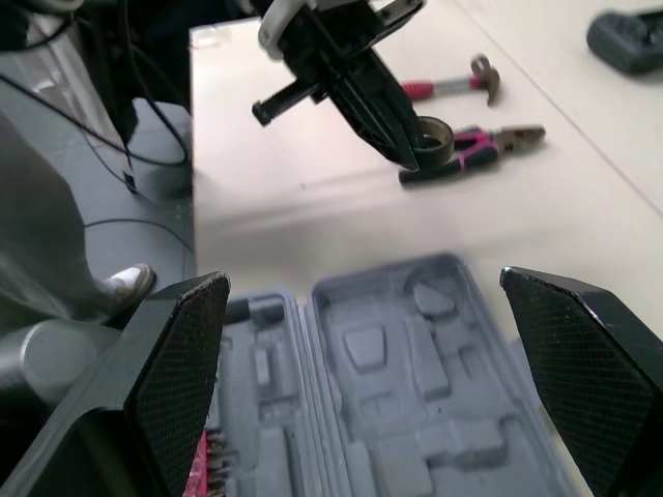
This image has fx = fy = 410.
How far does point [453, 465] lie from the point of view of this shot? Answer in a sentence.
The camera is 23.1 centimetres from point [453, 465].
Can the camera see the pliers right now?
yes
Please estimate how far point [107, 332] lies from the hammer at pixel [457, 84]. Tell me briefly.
Looks like 46.1 centimetres.
